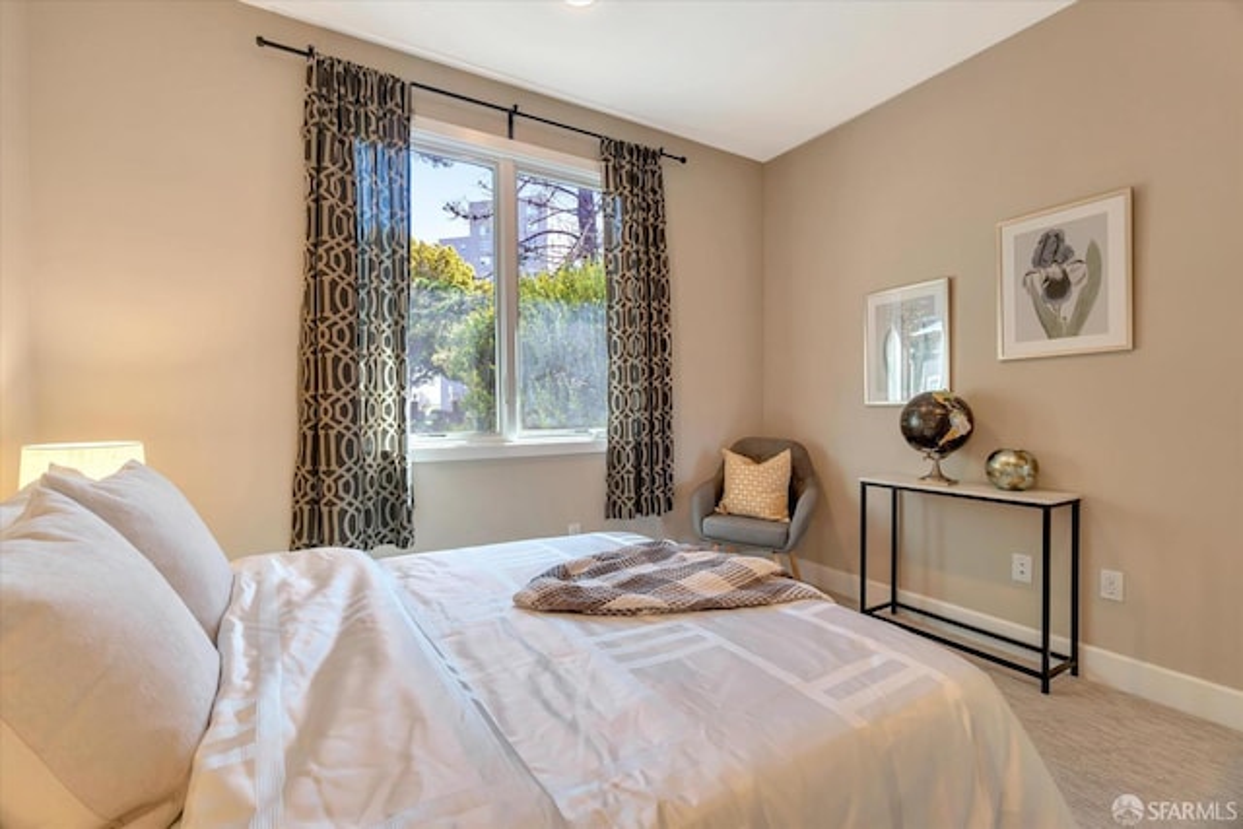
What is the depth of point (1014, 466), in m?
2.527
